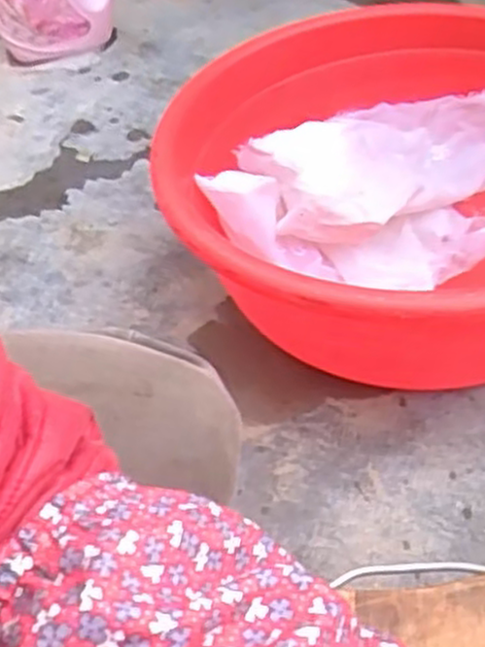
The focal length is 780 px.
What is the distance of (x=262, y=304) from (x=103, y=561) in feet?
1.233

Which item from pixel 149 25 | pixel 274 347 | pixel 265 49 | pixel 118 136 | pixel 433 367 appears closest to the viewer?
pixel 433 367

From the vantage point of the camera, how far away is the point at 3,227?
3.089ft

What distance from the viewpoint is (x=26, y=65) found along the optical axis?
1.217 metres

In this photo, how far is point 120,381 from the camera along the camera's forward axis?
361 millimetres

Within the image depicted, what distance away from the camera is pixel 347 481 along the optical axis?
0.624m

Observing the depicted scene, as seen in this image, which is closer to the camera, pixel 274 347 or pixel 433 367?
pixel 433 367

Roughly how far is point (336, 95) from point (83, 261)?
0.331 m

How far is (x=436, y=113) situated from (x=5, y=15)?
70.8cm

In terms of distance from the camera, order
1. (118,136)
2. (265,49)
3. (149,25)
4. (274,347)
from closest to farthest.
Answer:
(274,347), (265,49), (118,136), (149,25)

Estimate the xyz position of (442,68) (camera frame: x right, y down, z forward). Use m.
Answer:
(0.210, -0.266, 0.815)

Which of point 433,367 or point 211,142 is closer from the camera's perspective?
point 433,367

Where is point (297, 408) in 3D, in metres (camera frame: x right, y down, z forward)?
(0.049, 0.075, 0.684)

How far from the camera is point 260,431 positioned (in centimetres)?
67.4

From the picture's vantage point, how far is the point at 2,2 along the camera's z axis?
1.165m

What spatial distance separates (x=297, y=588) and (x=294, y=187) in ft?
1.697

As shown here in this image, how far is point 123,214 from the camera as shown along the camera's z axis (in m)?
0.922

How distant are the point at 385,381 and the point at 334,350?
0.067 m

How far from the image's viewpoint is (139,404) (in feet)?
1.171

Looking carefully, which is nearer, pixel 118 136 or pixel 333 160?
pixel 333 160

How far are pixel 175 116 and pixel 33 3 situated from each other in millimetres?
538

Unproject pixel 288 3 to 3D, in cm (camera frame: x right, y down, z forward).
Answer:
(7.2, -48.9, 122.1)

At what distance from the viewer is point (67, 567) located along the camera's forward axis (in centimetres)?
24.9
